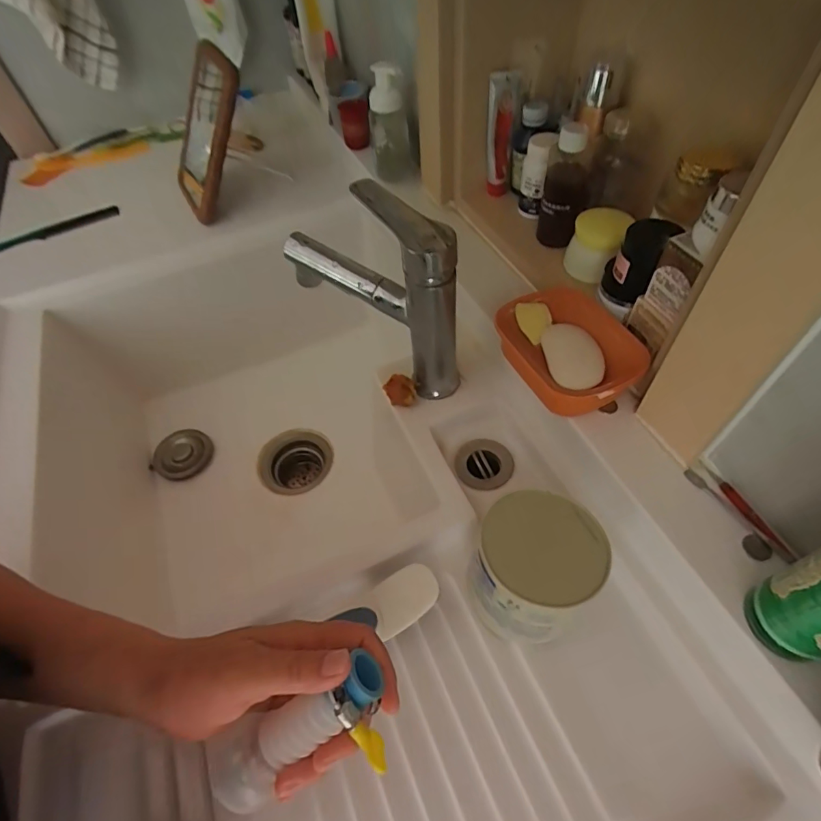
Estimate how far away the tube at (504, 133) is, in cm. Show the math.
Edges: (504, 70), (500, 196)
Real size ≈ 15.0 cm
Size in the image = sqrt((504 - 500)^2 + (196 - 70)^2) = 126 px
Focal length ≈ 470 px
Distance = focal length * real size / size in the image = 470 * 15.0 / 126 = 56.0 cm
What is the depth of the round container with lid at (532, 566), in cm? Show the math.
Edges: (540, 490), (540, 642)
Real size ≈ 11.7 cm
Size in the image = 642 - 490 = 152 px
Distance = focal length * real size / size in the image = 470 * 11.7 / 152 = 36.2 cm
